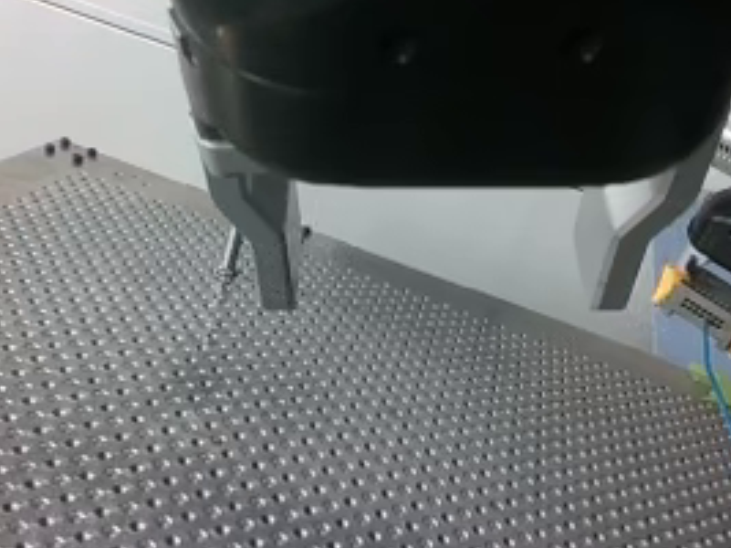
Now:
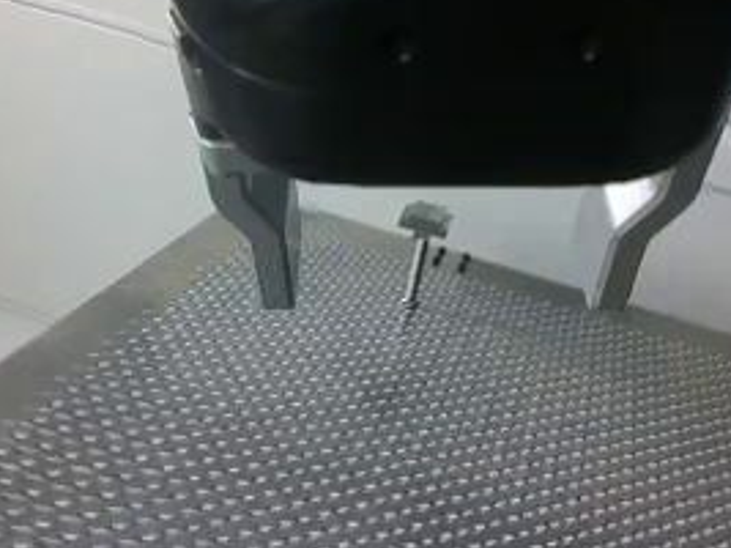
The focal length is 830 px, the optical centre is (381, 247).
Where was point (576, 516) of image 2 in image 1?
[376, 512]
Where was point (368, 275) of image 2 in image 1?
[184, 238]
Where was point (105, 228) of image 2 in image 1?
out of view
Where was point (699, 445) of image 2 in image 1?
[532, 440]
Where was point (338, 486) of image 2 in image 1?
[78, 465]
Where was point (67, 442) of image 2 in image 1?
out of view
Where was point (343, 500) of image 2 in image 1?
[81, 482]
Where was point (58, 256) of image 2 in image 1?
out of view
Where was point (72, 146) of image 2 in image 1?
out of view
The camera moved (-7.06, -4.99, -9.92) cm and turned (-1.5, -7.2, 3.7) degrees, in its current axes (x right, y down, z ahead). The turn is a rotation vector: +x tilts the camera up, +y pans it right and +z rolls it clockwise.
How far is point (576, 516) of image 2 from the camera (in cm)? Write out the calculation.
Match in image 1: (376, 512)
Lens distortion: small
With the camera's turn undone = (376, 512) rotated by (1.5, 7.2, -3.7) degrees = (497, 487)
Disparity in x = 497 − 576 = -79 px
Pixels from centre = 497 − 381 = 116 px
Depth = (focal length × move right − pixels from centre × move ahead) ÷ disparity = (830 × (-7.06) − 116 × (-9.92)) ÷ (-79) = (-5859.8 − (-1150.72)) ÷ (-79) = -4709.08 ÷ (-79) = 59.6 cm
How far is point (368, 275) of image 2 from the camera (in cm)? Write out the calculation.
Match in image 1: (184, 238)
Lens distortion: small
With the camera's turn undone = (184, 238) rotated by (1.5, 7.2, -3.7) degrees = (291, 226)
Disparity in x = 291 − 368 = -77 px
Pixels from centre = 291 − 381 = -90 px
Depth = (focal length × move right − pixels from centre × move ahead) ÷ disparity = (830 × (-7.06) − (-90) × (-9.92)) ÷ (-77) = (-5859.8 − 892.8) ÷ (-77) = -6752.6 ÷ (-77) = 87.7 cm
